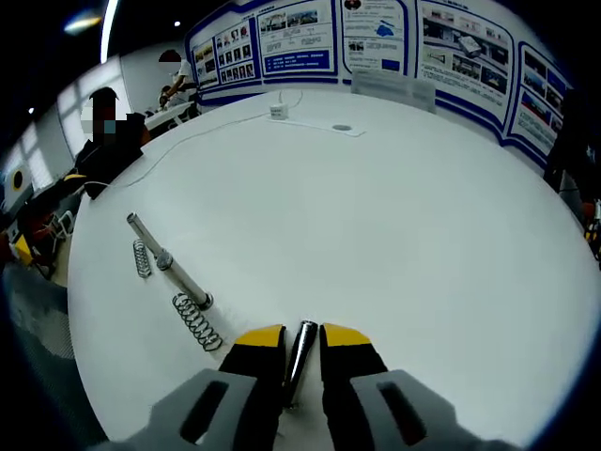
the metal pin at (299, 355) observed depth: 10.1 cm.
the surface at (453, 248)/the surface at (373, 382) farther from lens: The surface at (453, 248).
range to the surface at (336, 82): 170.6 cm.
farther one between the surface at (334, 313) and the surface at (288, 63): The surface at (288, 63).
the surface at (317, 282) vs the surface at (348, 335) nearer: The surface at (348, 335).
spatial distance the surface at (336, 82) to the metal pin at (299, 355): 239.4 cm.
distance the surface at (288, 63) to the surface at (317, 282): 271.6 cm.
